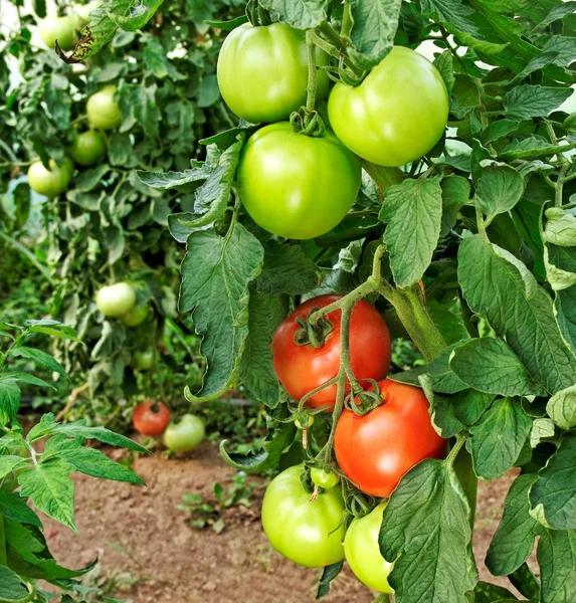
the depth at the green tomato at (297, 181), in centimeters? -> 70 centimeters
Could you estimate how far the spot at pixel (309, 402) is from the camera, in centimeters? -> 81 centimeters
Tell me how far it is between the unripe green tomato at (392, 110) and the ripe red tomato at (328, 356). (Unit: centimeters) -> 20 centimeters
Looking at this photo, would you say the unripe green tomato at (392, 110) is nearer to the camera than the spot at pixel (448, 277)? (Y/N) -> Y
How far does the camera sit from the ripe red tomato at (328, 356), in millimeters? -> 794 millimeters
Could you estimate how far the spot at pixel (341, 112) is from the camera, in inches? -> 27 inches
